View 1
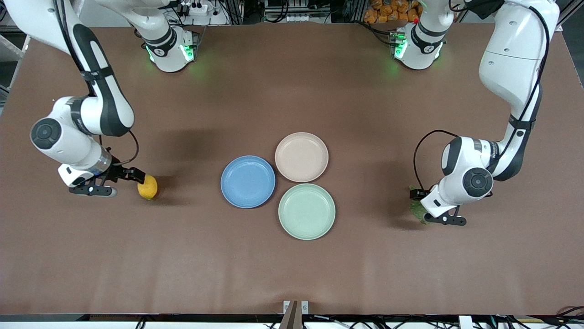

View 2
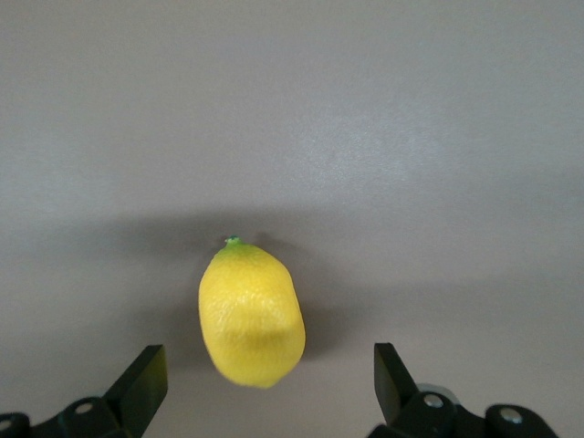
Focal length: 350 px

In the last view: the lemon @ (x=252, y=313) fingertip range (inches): 1.3
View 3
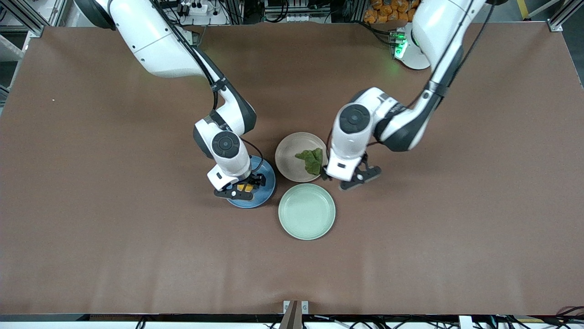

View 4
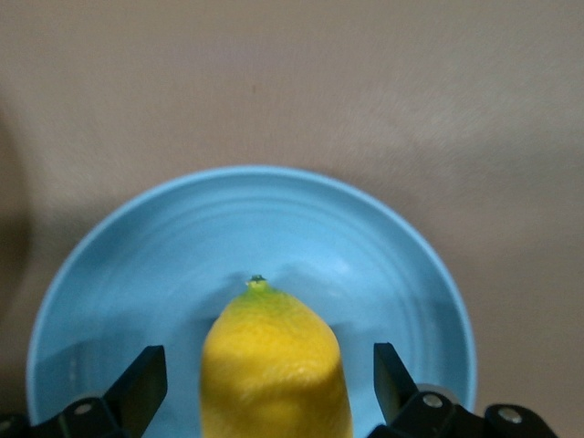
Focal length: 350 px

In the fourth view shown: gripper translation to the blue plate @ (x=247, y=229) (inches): left: 0.4 / up: 2.2 / forward: 0.3
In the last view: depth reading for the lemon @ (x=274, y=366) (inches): 5.0
